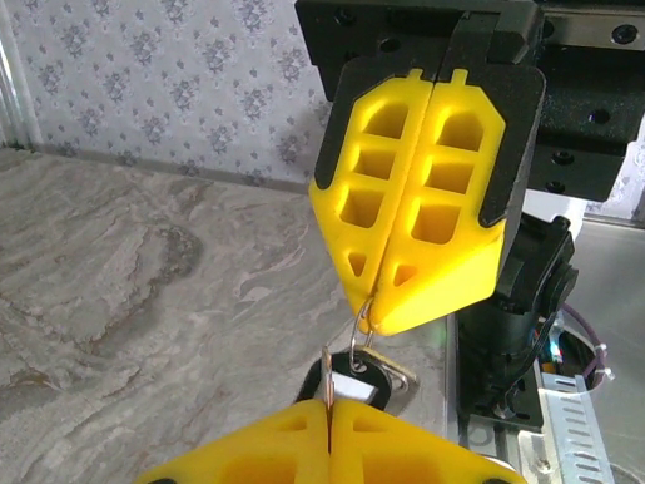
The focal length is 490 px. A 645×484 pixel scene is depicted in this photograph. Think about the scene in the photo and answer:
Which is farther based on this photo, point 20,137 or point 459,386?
point 20,137

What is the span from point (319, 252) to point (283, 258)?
0.151 ft

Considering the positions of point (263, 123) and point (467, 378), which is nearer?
point (467, 378)

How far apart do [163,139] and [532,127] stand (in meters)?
0.78

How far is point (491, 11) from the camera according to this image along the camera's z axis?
126mm

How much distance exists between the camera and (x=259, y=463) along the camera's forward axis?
2.80 inches

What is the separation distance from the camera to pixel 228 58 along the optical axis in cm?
72.0

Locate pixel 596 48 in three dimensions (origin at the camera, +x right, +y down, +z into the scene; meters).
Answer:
(0.075, -0.053, 0.134)

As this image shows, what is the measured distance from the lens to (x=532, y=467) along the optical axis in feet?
1.25

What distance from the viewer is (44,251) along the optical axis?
56.7 cm

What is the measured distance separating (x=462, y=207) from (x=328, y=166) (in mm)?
36

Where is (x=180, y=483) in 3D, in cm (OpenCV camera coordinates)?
(-1.9, 3.2, 6.3)

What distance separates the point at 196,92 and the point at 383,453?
76.4cm

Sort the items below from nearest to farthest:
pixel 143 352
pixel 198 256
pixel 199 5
pixel 143 352
pixel 198 256
pixel 199 5

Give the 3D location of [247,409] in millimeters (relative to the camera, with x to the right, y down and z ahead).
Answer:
(-63, 140, 408)

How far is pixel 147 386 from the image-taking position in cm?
42.0

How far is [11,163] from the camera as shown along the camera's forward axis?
0.74 metres

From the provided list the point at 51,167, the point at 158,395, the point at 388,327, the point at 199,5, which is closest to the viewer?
the point at 388,327

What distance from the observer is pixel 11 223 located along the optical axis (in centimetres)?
61.0

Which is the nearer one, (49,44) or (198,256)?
(198,256)

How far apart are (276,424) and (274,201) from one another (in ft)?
2.06

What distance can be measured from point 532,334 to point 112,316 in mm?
399

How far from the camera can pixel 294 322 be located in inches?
19.58
